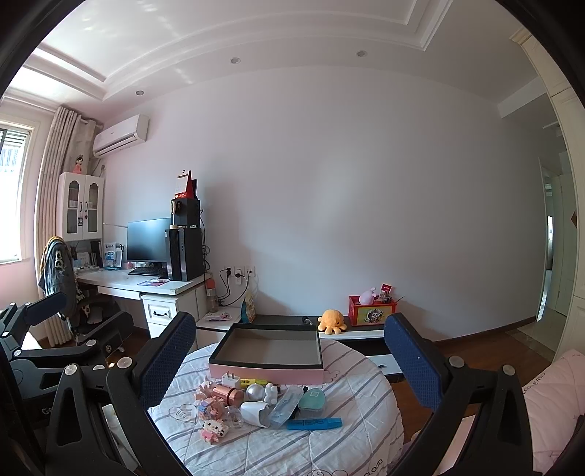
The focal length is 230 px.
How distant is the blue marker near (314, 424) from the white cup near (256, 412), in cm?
Best guess: 11.2 centimetres.
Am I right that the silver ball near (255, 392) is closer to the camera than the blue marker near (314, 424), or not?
No
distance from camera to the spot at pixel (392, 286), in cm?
Estimated at 165.0 centimetres.
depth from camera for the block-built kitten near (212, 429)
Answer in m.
Its depth is about 0.292 metres.
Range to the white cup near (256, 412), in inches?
The depth is 13.2 inches.
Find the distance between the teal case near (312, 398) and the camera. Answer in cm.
Roughly 38.6 centimetres from the viewpoint.
